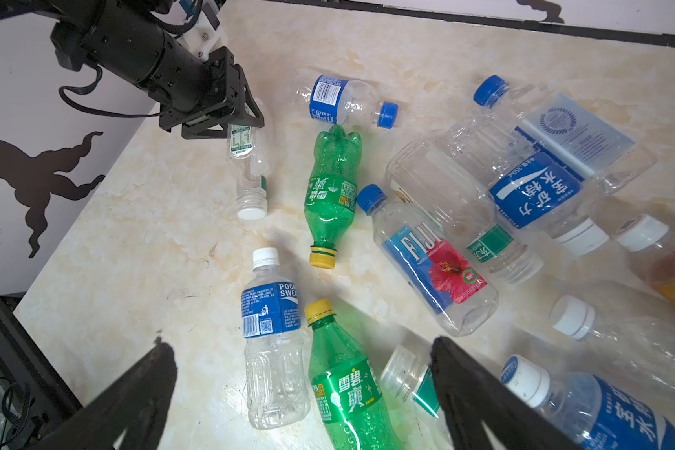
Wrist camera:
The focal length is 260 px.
1. remaining gripper advance to the green bottle located at (332,193)?
A: 4.3 inches
B: 8.2 inches
B
2. By how much should the gripper move forward to bring its tips level with the blue-labelled bottle located at (458,295)?
A: 8.9 inches
B: 4.7 inches
B
3. In this picture, the green bottle located at (332,193) is left of the gripper or right?
A: left
B: right
B
